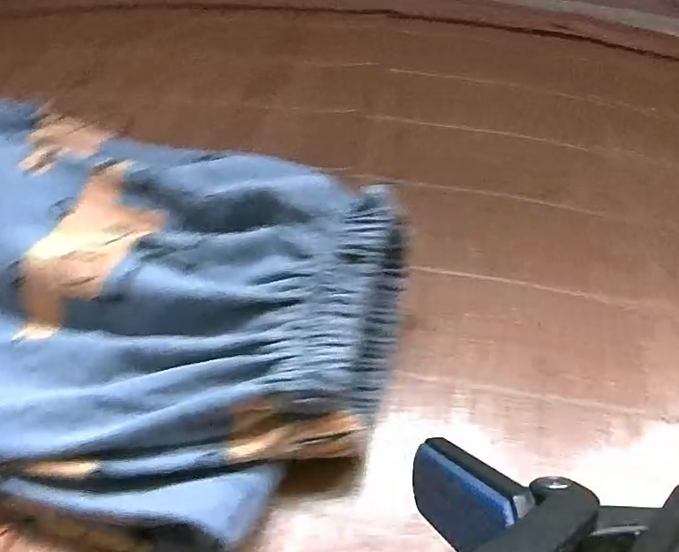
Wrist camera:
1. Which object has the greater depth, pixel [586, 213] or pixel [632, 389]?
pixel [586, 213]
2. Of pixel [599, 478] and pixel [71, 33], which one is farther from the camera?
pixel [71, 33]
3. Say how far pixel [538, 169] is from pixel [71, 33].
381 mm
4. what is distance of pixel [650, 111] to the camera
394 mm
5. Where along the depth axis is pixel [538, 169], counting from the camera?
338 mm
